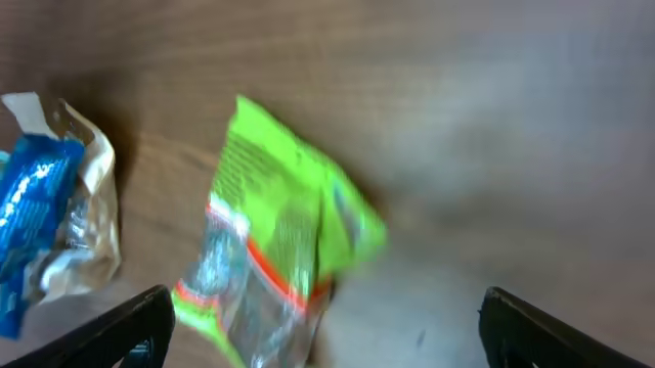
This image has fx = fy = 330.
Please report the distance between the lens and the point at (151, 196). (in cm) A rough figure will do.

~30 centimeters

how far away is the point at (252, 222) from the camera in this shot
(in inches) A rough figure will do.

~8 inches

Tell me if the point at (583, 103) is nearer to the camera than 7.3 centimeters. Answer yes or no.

no

